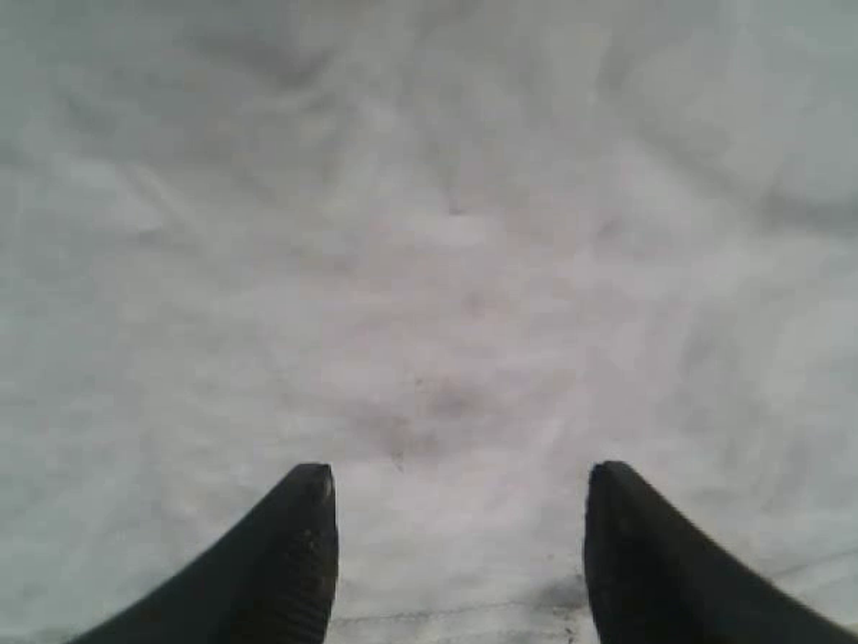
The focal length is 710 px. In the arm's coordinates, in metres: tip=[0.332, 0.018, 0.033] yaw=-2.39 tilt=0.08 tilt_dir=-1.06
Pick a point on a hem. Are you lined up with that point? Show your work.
Hem: pixel (475, 623)
Where the gripper would land: (458, 406)
Gap right in the picture ~ 0.006 m
Gap up in the picture ~ -0.058 m
Picture right, in the arm's axes = (cos(yaw), sin(yaw)) = (cos(-2.39), sin(-2.39)) = (-0.731, -0.683)
Picture up, in the arm's axes = (-sin(yaw), cos(yaw)) = (0.683, -0.731)
Move = gap right * picture right + gap up * picture up = 0.006 * (-0.731, -0.683) + (-0.058) * (0.683, -0.731) = (-0.044, 0.038) m
Target = tip + move = (0.332, 0.018) + (-0.044, 0.038) = (0.288, 0.056) m
Distance to move = sqrt((-0.044)**2 + 0.038**2) = 0.058 m
Lined up (within 0.02 m)? 0.058 >= 0.02, so no
